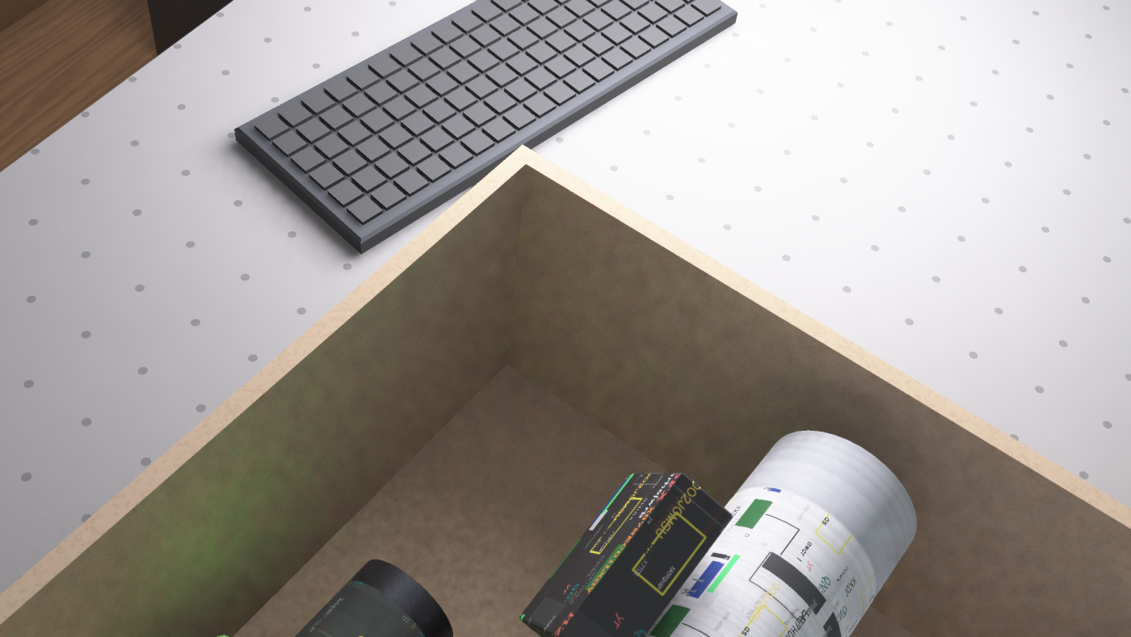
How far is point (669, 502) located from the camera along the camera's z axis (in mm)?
535

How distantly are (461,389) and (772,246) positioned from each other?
244mm

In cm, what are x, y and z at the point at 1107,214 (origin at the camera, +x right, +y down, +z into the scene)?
(37.2, -7.1, 93.0)

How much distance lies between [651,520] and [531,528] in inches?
8.33

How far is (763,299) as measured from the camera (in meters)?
0.630

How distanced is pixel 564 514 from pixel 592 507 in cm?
1.7

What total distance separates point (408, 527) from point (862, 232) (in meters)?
0.369

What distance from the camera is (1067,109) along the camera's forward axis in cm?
99.4

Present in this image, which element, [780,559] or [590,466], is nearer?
[780,559]

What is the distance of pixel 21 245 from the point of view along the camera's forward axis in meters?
0.827

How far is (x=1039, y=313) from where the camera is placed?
34.18 inches

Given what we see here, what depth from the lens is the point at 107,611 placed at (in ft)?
1.840

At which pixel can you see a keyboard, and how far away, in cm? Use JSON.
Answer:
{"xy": [464, 102], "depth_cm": 91.6}

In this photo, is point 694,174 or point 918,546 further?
point 694,174

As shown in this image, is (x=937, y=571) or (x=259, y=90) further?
(x=259, y=90)

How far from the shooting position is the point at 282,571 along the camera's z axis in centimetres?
68.9

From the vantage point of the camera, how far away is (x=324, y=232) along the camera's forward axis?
856mm

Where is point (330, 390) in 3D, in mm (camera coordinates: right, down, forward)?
(-108, 33, 624)
